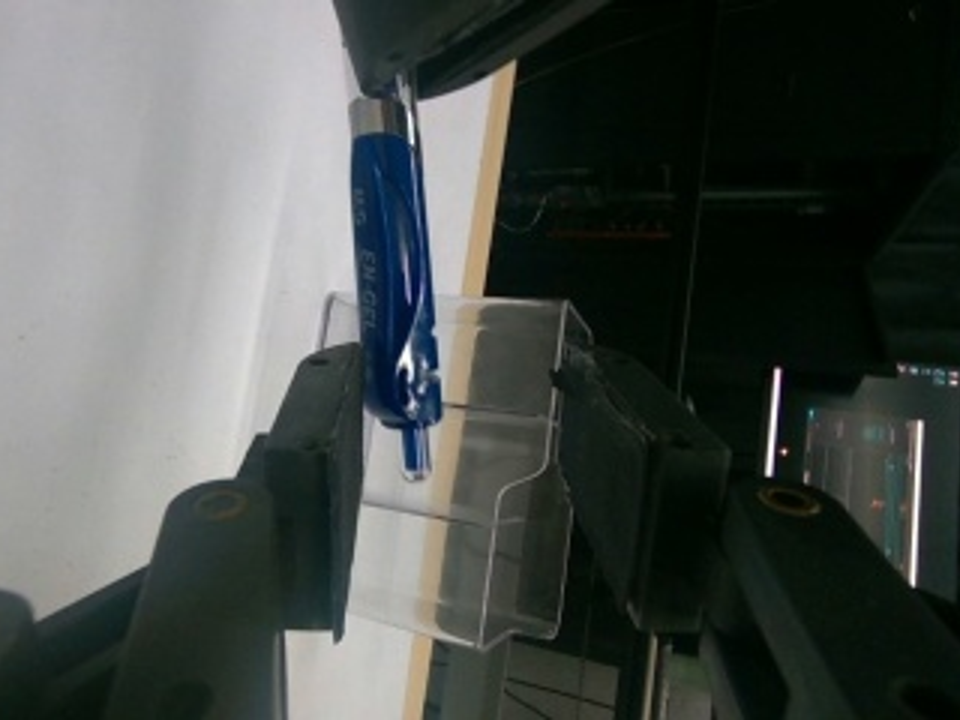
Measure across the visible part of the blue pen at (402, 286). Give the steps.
Actual size: about 1.2 cm
Opposite edges: (357, 289), (429, 285)
Apparent size = sqrt((429 - 357)^2 + (289 - 285)^2) = 72 px
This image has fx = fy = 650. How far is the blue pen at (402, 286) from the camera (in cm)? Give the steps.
Distance from the camera = focal length * actual size / apparent size = 650 * 1.2 / 72 = 10.8 cm
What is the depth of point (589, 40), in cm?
157.9
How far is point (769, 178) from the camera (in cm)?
188.3
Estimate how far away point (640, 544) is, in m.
0.074
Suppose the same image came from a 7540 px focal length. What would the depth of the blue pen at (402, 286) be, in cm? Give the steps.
Distance from the camera = focal length * actual size / apparent size = 7540 * 1.2 / 72 = 125.7 cm
